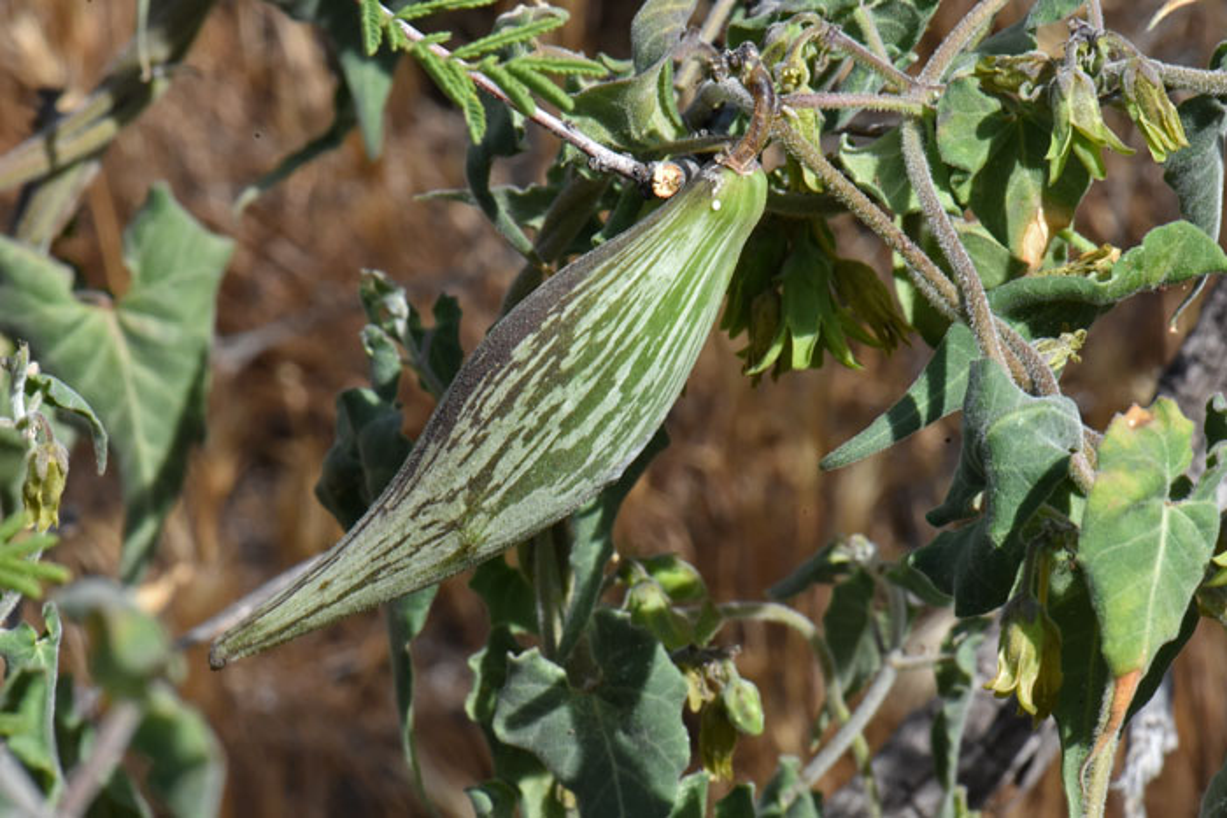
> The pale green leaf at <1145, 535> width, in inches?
0.6 in
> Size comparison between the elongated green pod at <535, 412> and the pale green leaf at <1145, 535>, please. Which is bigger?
The elongated green pod
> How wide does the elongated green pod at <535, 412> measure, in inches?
0.9 in
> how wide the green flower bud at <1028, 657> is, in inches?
0.3 in
